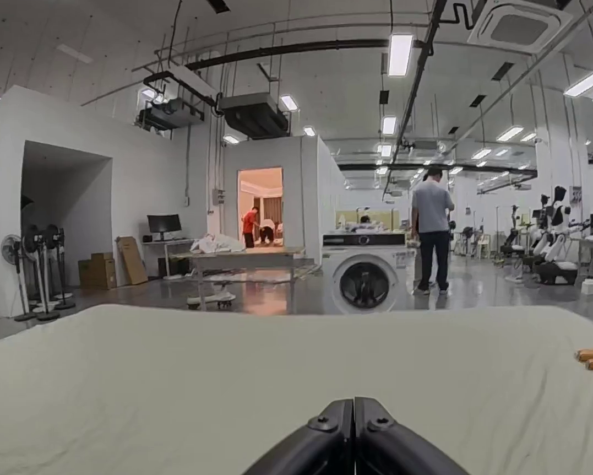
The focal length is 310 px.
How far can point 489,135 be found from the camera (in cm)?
760.0

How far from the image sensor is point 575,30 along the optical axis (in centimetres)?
280.8

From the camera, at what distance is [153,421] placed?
1.473 feet

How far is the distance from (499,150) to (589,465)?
369.41 inches

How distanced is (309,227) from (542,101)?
20.464ft

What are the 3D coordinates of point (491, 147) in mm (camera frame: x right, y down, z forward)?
(5349, -2691, 7410)

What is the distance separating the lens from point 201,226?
689.8 centimetres

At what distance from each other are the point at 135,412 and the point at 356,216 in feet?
25.342

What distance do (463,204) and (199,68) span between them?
6913mm

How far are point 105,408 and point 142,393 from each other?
0.088 meters

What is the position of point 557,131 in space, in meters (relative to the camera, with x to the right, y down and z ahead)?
(5.591, -2.570, 5.024)

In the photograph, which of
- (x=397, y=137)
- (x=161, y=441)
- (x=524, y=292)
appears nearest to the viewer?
(x=161, y=441)

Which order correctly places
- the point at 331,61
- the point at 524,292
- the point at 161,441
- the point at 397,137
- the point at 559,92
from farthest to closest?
the point at 397,137, the point at 331,61, the point at 559,92, the point at 524,292, the point at 161,441

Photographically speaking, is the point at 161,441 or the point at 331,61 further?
the point at 331,61

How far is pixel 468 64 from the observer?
6.290m

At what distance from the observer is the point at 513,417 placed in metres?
0.349

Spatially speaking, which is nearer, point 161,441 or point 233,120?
point 161,441

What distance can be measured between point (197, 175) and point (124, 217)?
6.576ft

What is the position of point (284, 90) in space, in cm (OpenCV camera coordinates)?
(-48.2, -431.5, 870.8)

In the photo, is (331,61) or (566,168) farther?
(331,61)

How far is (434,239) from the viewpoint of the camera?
11.734 feet

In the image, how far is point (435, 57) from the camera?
6297 mm

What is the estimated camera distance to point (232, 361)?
2.340ft
